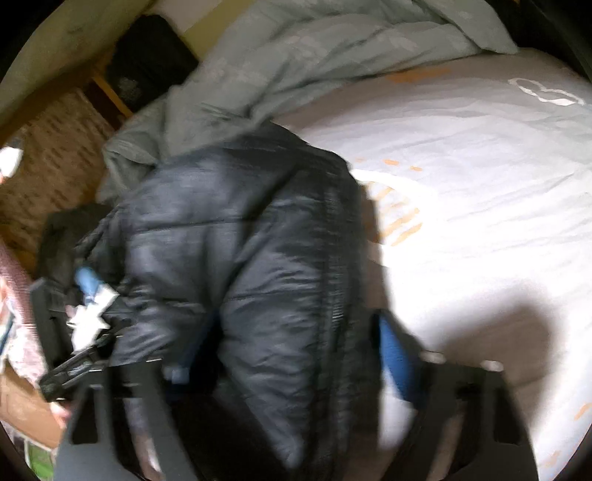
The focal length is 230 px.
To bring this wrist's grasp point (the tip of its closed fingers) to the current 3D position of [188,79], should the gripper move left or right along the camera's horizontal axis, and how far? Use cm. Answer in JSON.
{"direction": "left", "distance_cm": 35.4}

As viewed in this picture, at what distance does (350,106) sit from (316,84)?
142 mm

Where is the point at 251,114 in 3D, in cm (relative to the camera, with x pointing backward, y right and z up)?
(-45.4, -10.2, 31.2)

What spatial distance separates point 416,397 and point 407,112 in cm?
27.9

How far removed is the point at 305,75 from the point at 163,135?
51.3cm

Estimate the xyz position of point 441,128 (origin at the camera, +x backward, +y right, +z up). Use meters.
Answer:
(-0.177, 0.152, 0.127)

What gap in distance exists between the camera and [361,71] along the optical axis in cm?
30.8

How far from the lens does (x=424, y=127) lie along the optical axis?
0.189 m

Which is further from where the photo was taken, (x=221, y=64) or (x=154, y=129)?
(x=154, y=129)

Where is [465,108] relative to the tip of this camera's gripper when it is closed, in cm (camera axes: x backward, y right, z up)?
(-3.6, 19.0, 19.6)

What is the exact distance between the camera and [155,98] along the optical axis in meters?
0.790

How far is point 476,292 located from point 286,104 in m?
0.464

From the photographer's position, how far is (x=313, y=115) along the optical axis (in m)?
0.341

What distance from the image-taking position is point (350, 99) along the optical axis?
0.304 m

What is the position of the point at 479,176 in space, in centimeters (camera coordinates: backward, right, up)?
(-13.3, 14.9, 6.0)

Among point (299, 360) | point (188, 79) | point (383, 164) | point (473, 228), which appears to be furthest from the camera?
point (188, 79)

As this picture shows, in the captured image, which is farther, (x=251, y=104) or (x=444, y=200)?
(x=251, y=104)

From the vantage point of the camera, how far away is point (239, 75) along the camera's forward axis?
0.374 metres

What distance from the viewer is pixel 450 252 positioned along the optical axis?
12.0 cm

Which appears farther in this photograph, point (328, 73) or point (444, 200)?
point (328, 73)

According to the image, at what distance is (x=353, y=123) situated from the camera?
0.833ft

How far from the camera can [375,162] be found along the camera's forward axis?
20.2 cm

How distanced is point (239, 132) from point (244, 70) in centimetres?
15.5

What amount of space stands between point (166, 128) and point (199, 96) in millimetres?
195

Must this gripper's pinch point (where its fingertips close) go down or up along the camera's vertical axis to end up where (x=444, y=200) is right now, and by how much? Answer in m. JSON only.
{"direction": "up", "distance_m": 0.073}

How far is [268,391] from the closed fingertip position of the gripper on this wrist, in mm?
57

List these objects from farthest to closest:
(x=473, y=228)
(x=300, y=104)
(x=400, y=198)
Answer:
(x=300, y=104) > (x=400, y=198) > (x=473, y=228)
